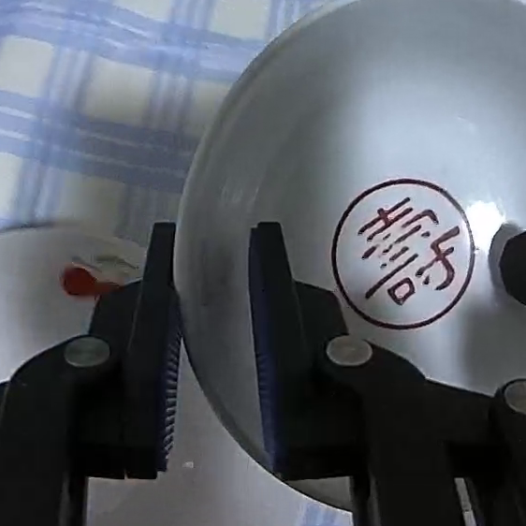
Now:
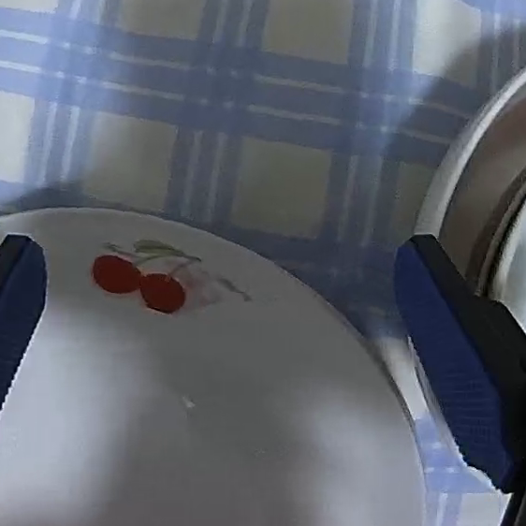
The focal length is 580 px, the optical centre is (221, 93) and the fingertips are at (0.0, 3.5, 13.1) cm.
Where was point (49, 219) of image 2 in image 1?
[30, 238]
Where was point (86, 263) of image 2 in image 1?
[56, 272]
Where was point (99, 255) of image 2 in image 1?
[67, 266]
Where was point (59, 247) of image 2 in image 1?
[37, 259]
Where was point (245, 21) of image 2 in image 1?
[175, 112]
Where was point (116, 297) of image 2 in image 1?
[78, 298]
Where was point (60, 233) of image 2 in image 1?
[39, 249]
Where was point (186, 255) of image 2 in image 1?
[130, 265]
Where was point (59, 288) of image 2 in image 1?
[32, 291]
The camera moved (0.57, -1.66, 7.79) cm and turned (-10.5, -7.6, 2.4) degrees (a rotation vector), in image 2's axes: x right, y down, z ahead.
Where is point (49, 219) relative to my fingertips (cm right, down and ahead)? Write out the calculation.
Same point in image 1: (30, 238)
Lens distortion: noticeable, but triangulation still works here
With the camera's turn undone = (30, 238) rotated by (10.5, 7.6, -2.4) degrees = (120, 132)
Parallax in y = 132 − 219 = -87 px
Pixels from centre = 132 − 93 = 39 px
Depth = (focal length × move down − pixels from centre × move ahead) ÷ parallax = (580 × (-1.66) − 39 × 7.79) ÷ (-87) = (-962.8 − 303.81) ÷ (-87) = -1266.61 ÷ (-87) = 14.6 cm
Right of the camera ≈ -4.6 cm
Down from the camera ≈ 3.3 cm
From the fingertips = (right, down, depth) − fingertips = (-4.6, 3.3, 14.6) − (0.0, 3.5, 13.1) = (-4.6, -0.2, 1.5) cm
Between the fingers? no
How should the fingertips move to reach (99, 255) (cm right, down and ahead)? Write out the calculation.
Same point in image 1: (67, 266)
Lens distortion: too large to triangulate
Estimated depth ≈ 15.9 cm
Right of the camera ≈ -3.5 cm
Down from the camera ≈ 4.7 cm
From the fingertips = (right, down, depth) − fingertips = (-3.5, 4.7, 15.9) − (0.0, 3.5, 13.1) = (-3.5, 1.2, 2.8) cm
Between the fingers? no
